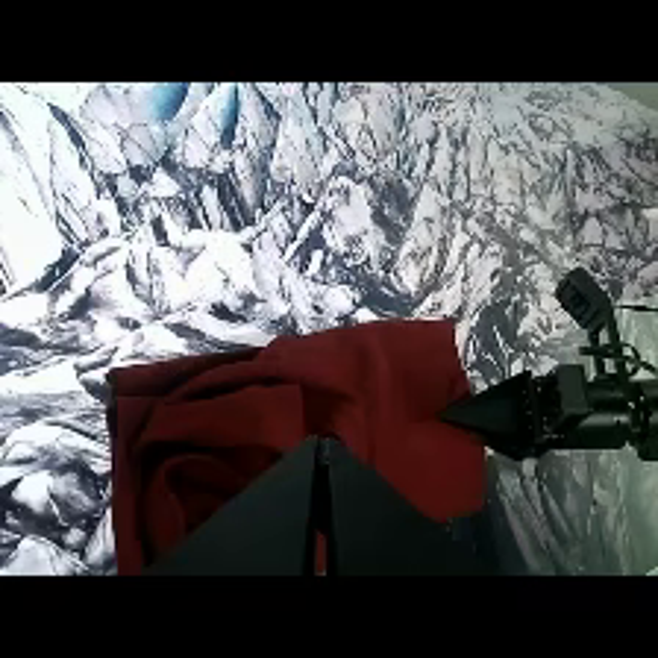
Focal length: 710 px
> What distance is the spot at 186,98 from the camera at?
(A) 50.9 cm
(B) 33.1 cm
(A)
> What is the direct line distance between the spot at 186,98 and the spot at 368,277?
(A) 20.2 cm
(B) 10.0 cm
(A)
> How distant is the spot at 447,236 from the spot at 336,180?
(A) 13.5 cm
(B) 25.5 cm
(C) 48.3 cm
(A)
